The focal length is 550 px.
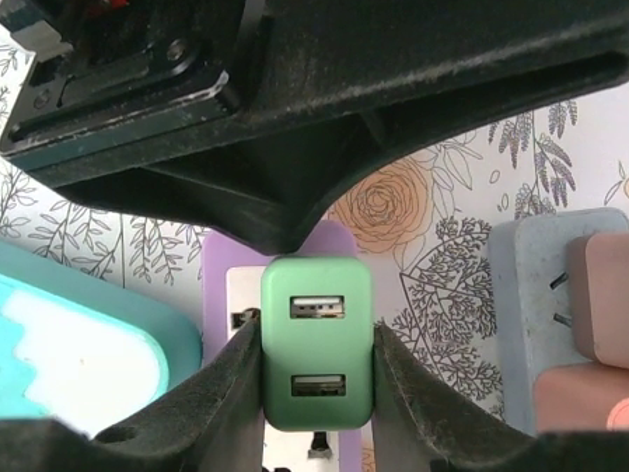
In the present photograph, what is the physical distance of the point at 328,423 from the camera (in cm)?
12.4

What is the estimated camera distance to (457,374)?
0.208 metres

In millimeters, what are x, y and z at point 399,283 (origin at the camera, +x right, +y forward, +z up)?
(32, 207, -18)

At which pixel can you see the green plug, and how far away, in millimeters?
(317, 352), 124 millimeters

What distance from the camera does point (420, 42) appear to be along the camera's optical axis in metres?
0.070

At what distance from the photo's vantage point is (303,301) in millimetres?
125

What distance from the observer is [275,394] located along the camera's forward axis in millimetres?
123

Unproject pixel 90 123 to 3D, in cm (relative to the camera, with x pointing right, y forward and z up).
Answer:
(-3.5, 8.8, 1.7)

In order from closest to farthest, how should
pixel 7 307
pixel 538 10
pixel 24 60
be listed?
pixel 538 10, pixel 7 307, pixel 24 60

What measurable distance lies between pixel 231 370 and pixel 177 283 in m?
0.099

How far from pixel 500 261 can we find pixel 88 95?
15.2 centimetres

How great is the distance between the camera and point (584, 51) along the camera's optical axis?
0.062 m

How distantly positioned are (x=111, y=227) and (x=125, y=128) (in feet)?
0.394

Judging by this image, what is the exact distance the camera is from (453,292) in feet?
0.684

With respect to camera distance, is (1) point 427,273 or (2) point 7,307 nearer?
(2) point 7,307

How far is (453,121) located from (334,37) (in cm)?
2.1

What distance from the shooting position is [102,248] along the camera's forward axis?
0.197 meters

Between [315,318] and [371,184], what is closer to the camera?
[315,318]

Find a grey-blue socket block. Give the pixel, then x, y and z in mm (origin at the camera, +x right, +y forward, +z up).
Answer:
(535, 310), at (75, 183, -25)
